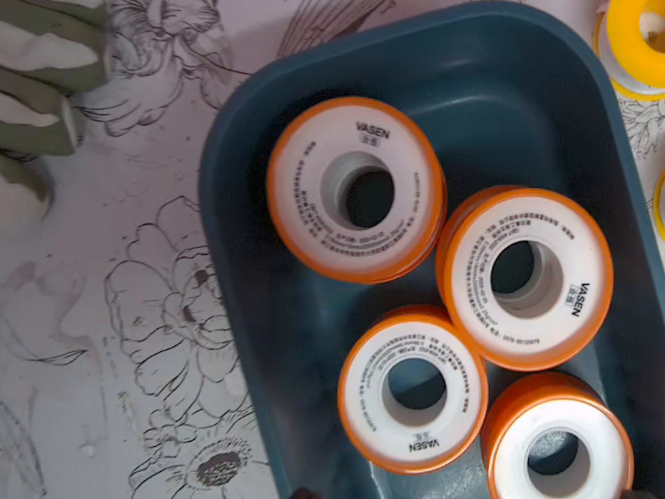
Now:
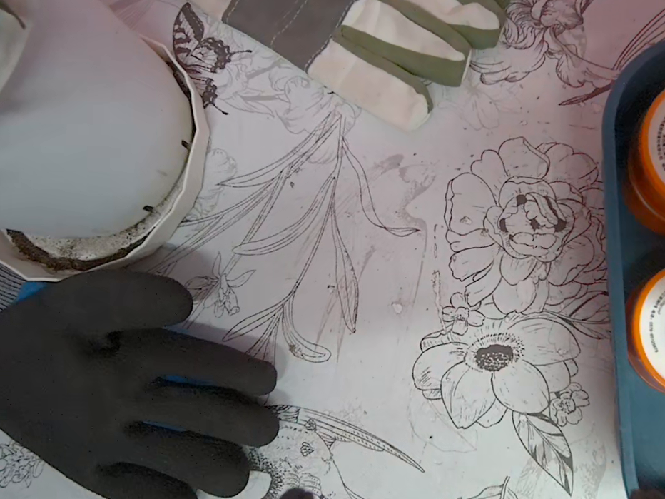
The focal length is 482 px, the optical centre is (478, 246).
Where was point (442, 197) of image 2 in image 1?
[102, 301]
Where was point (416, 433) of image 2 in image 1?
out of view
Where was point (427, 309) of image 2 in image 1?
[125, 440]
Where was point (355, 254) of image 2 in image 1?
[15, 403]
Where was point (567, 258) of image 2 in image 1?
hidden
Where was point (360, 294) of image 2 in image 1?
[37, 448]
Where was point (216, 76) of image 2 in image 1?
out of view
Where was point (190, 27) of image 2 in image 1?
out of view
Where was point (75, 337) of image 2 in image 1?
out of view
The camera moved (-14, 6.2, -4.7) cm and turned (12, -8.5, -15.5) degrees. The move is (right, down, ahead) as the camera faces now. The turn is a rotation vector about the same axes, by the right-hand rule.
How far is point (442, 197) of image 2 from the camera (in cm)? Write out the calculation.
In image 1: (102, 301)
Lens distortion: small
Without the rotation = (102, 301) rotated by (-12, 8.5, 15.5) degrees = (185, 307)
Parallax in x = 185 - 442 = -257 px
Pixels from centre = 185 - 478 = -293 px
Depth = (focal length × move right - pixels from centre × move ahead) / parallax = (482 × (-14) - (-293) × (-4.7)) / (-257) = (-6748 - 1377.1) / (-257) = -8125.1 / (-257) = 31.6 cm
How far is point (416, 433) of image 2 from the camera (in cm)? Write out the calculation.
In image 1: out of view, so can't triangulate
Depth by eye ≈ 28.9 cm
